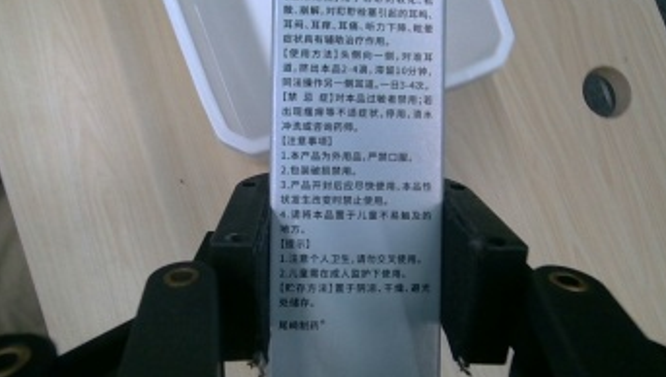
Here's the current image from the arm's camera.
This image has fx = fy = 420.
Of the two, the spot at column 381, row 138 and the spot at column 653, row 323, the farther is the spot at column 653, row 323.
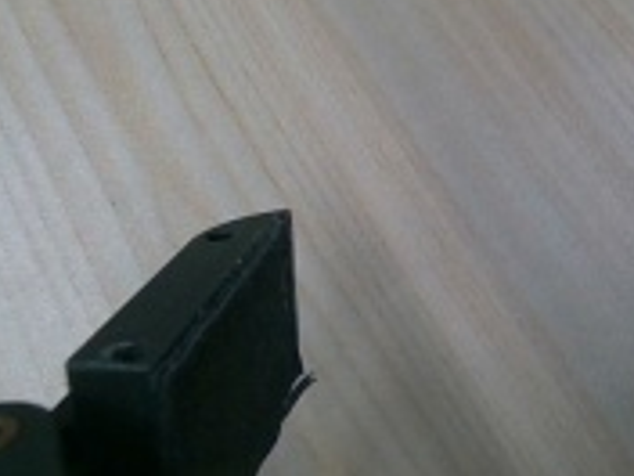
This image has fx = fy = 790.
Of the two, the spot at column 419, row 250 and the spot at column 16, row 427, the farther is the spot at column 419, row 250.
